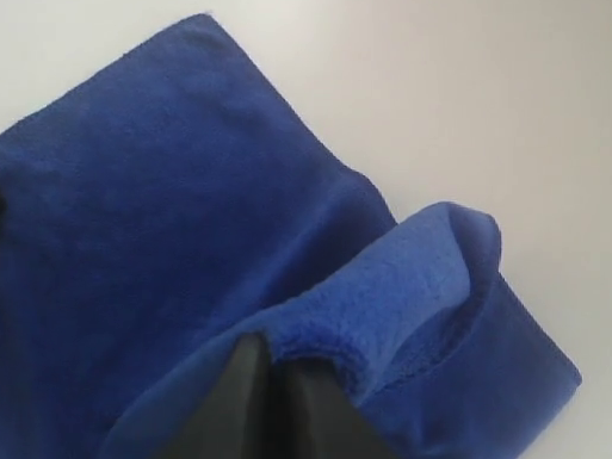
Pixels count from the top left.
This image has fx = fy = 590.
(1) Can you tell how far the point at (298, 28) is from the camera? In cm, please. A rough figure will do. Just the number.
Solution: 40
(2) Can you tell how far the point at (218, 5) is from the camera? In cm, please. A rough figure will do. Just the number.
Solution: 40
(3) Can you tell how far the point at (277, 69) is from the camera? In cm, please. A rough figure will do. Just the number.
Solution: 39
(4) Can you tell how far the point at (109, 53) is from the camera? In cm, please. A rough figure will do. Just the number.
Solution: 38
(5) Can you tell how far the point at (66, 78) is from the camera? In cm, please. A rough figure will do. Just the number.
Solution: 38
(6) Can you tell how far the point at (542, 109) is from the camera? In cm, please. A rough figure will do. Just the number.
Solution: 39
